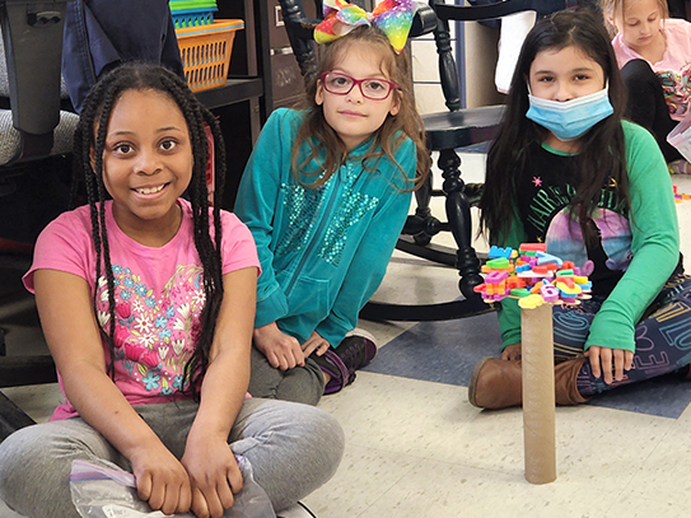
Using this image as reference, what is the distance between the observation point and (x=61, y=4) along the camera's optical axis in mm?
1304

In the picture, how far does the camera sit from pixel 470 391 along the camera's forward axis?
5.23 feet

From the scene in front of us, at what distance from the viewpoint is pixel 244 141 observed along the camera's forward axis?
2.21m

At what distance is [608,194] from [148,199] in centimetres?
80

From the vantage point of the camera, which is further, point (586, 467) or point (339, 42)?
point (339, 42)

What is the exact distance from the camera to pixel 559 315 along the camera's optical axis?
65.7 inches

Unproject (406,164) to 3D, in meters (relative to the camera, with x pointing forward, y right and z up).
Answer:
(1.77, 0.11, 0.17)

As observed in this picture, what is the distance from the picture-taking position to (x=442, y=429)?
1553mm

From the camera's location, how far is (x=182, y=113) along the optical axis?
1.36 metres

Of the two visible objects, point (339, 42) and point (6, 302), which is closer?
point (339, 42)

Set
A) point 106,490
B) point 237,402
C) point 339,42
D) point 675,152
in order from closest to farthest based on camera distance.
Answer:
point 106,490
point 237,402
point 339,42
point 675,152

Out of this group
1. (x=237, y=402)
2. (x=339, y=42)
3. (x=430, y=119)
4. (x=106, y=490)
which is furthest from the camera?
(x=430, y=119)

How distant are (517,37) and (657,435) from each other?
2600 mm

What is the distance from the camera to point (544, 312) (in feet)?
4.18

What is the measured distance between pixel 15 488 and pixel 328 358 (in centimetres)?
71

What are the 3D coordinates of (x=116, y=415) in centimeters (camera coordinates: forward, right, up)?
(122, -28, -19)

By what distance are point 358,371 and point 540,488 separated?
0.57m

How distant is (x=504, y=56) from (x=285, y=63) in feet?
5.10

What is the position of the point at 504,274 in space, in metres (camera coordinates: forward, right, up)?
(1.33, 0.22, -0.02)

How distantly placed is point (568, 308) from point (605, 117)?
1.09 feet

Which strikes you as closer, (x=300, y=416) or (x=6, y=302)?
(x=300, y=416)

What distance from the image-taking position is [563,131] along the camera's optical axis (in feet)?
5.46

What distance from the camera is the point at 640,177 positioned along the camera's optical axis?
1.66 meters
